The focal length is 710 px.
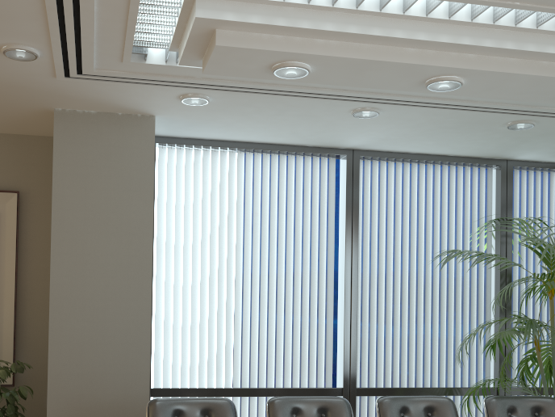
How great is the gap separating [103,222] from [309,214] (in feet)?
6.89

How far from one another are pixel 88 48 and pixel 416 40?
190 cm

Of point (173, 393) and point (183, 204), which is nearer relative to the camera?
point (173, 393)

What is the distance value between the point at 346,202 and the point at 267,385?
1.88 meters

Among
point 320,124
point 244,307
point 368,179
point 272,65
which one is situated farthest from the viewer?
point 368,179

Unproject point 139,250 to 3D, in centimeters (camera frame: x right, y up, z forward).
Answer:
(-111, -34, 564)

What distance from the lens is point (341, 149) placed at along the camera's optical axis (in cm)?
691

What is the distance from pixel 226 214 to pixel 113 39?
2.67 m

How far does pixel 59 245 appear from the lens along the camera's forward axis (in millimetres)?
5484

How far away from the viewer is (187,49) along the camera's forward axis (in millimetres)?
4137

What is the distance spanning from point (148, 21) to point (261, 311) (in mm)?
3265

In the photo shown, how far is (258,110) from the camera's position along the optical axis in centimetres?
567

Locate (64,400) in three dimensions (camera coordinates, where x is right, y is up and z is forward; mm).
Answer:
(-1653, -1482, 5322)

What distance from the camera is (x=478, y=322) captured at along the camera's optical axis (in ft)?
23.4

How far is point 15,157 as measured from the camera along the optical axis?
6.39 metres

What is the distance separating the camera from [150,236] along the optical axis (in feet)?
18.6

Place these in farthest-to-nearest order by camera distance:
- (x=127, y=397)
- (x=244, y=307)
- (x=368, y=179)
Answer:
(x=368, y=179) > (x=244, y=307) > (x=127, y=397)

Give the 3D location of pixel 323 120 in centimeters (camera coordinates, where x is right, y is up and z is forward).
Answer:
(37, 71, 594)

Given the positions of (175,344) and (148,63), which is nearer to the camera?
(148,63)

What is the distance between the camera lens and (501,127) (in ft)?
20.2

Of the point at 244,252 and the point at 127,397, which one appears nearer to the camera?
the point at 127,397

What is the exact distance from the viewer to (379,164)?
7153 mm

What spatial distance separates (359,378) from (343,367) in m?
0.27
